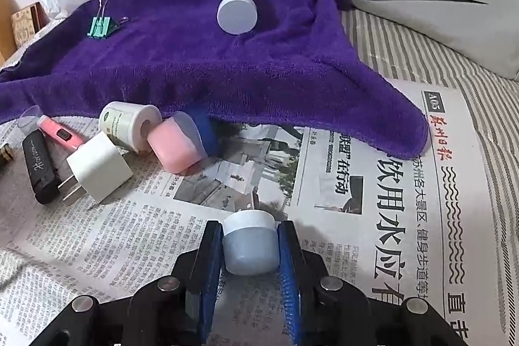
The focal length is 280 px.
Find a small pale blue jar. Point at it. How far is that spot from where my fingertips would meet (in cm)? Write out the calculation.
Where the fingertips would meet: pixel (252, 235), depth ≈ 12.9 cm
Small pale blue jar: pixel (249, 247), depth ≈ 10.5 cm
Ahead = object depth − fingertip depth = 10.5 − 12.9 = -2.4 cm
Right of the fingertips ≈ -0.1 cm
Down from the fingertips ≈ -0.2 cm
Distance = √(ahead² + right² + down²) = √((-2.4)² + (-0.1)² + (-0.2)²) = 2.4 cm
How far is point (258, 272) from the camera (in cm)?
10.6
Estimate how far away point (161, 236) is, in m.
0.13
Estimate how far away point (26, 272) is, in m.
0.11
